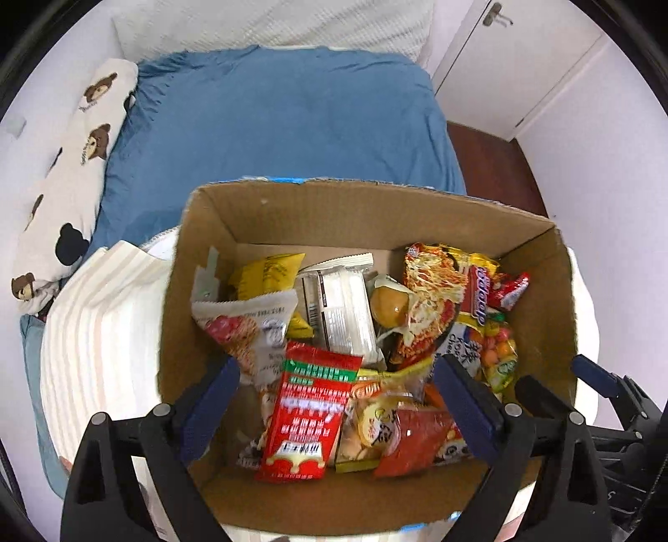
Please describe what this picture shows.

The picture shows an open cardboard box filled with assorted packaged snacks, with dark gripper jaws reaching in from either side and a bed with blue bedding and a white door in the background.

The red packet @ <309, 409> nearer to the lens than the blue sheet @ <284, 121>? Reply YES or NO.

YES

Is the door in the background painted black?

No, the door in the background is white.

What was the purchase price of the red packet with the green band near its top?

The purchase price of that packet cannot be determined from the photo.

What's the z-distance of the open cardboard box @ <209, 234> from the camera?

188mm

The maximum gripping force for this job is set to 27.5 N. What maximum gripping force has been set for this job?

The maximum gripping force has been set to 27.5 N.

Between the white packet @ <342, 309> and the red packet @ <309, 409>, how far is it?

87mm

